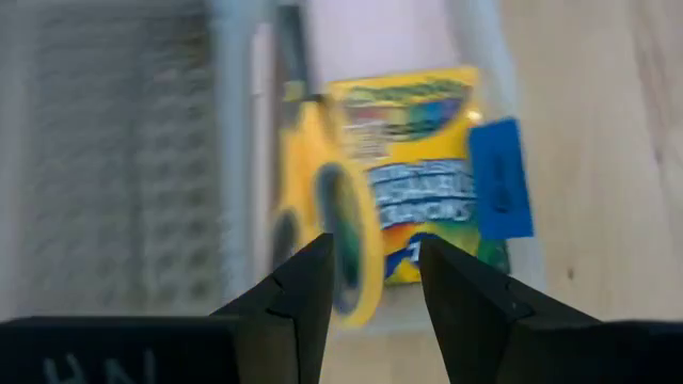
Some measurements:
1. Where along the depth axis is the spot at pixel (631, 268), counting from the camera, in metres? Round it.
0.17m
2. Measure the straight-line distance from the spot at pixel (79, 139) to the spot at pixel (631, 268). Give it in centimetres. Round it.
30cm
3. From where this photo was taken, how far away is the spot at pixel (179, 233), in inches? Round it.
8in
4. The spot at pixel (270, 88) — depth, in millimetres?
200mm
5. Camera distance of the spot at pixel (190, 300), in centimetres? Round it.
18cm
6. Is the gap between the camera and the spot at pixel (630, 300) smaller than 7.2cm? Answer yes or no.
no
